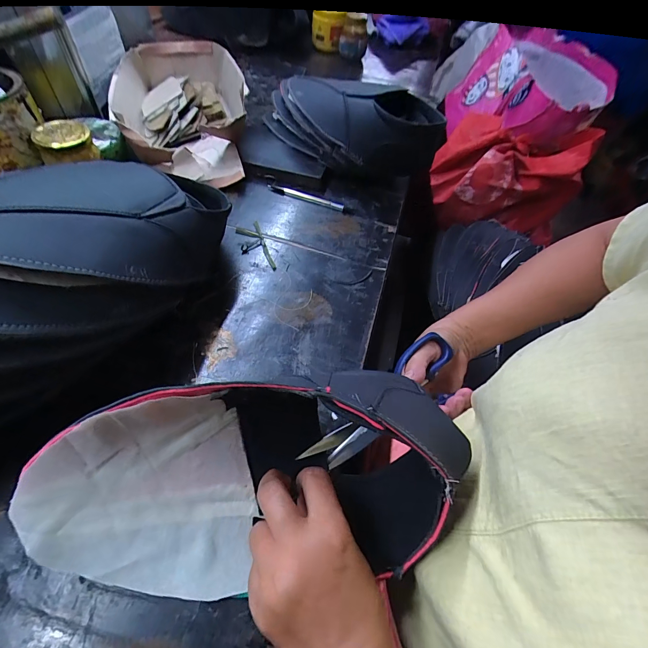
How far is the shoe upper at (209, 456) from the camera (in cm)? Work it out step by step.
Opposite edges: (8, 517), (471, 461)
True size ~ 31.7 cm
Size in pixels = sqrt((471 - 8)**2 + (517 - 461)**2) = 466 px
Focal length ~ 340 px
Depth = focal length * true size / size in pixels = 340 * 31.7 / 466 = 23.1 cm
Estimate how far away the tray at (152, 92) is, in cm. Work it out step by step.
Opposite edges: (210, 41), (211, 186)
True size ~ 25.6 cm
Size in pixels = sqrt((211 - 210)**2 + (186 - 41)**2) = 145 px
Depth = focal length * true size / size in pixels = 340 * 25.6 / 145 = 60.0 cm
